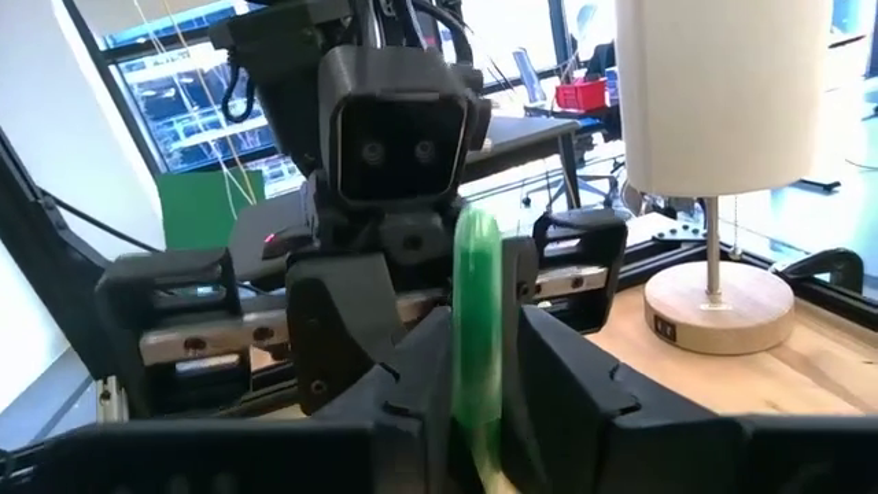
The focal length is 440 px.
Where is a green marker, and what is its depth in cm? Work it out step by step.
Location: (476, 313)
Opposite edges: (477, 210), (477, 468)
Apparent size = 468 - 210 = 258 px
Actual size ≈ 5.5 cm
Depth = focal length · actual size / apparent size = 440 · 5.5 / 258 = 9.4 cm
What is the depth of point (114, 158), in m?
2.896
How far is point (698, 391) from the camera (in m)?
0.402
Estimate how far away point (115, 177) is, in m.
2.933
